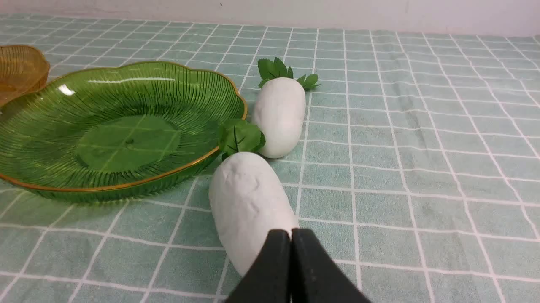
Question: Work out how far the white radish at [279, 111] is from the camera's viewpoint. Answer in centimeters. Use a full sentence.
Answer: Looking through the camera, the white radish at [279, 111] is about 37.6 cm away.

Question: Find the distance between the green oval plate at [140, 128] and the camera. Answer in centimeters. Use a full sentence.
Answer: The green oval plate at [140, 128] sits 42.8 cm from the camera.

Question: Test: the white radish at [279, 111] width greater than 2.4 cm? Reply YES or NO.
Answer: YES.

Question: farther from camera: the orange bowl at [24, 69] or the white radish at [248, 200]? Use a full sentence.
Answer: Looking at the orange bowl at [24, 69] and the white radish at [248, 200], the one further back is the orange bowl.

